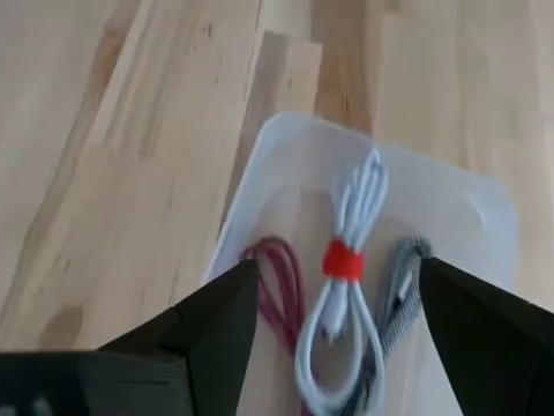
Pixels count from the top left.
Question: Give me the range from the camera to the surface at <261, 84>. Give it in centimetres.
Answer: Its depth is about 25.6 centimetres.

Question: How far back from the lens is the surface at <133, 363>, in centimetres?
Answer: It's roughly 4.4 centimetres from the lens.

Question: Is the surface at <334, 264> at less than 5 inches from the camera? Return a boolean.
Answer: false

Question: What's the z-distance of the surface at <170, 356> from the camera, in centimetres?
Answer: It's roughly 5.7 centimetres from the lens.

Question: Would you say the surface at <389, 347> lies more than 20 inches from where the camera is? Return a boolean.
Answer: false

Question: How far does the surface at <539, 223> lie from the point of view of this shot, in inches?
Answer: 9.4 inches or so.

